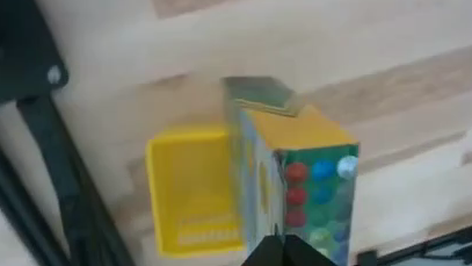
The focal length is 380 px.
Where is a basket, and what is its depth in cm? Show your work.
Location: (194, 205)
Opposite edges: (184, 127), (200, 254)
Size in pixels = √((200 - 184)² + (254 - 127)²) = 128 px
Real size ≈ 12.0 cm
Depth = focal length × real size / size in pixels = 380 × 12.0 / 128 = 35.6 cm
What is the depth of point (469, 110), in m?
0.39
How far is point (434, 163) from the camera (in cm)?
41.3
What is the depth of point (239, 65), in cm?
31.5
